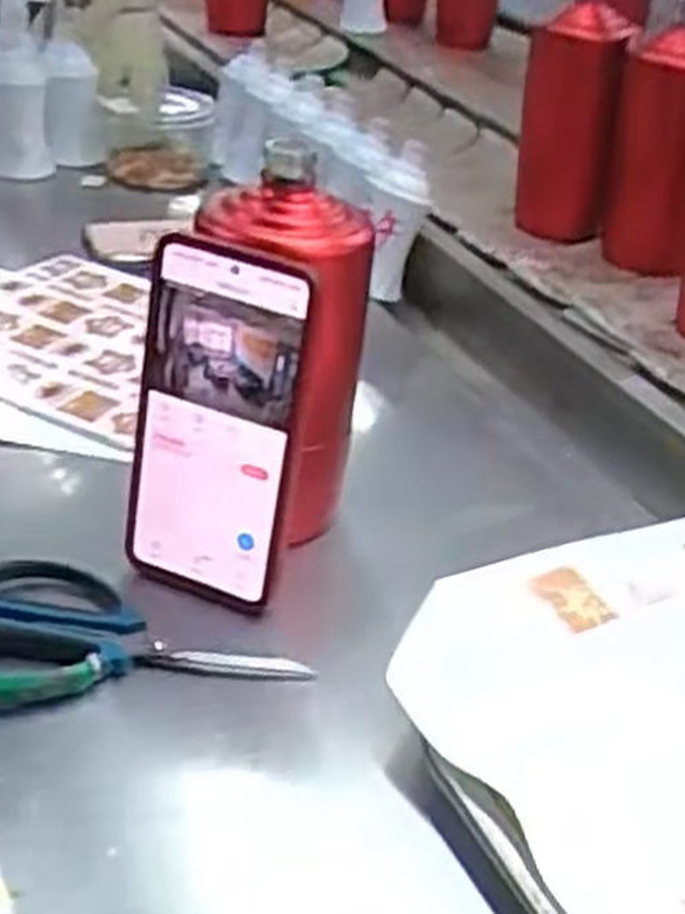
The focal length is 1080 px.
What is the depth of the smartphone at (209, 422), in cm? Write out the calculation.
Edge pixels: (238, 248), (194, 593)
Physical size parallel to the image plane ≈ 16.3 cm
Size in the image = √((238 - 194)² + (593 - 248)²) = 348 px
Depth = focal length × physical size / size in the image = 1080 × 16.3 / 348 = 50.6 cm
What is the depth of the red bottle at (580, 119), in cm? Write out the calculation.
Edge pixels: (589, 0), (546, 240)
Physical size parallel to the image plane ≈ 21.0 cm
Size in the image = √((589 - 546)² + (240 - 0)²) = 244 px
Depth = focal length × physical size / size in the image = 1080 × 21.0 / 244 = 93.0 cm
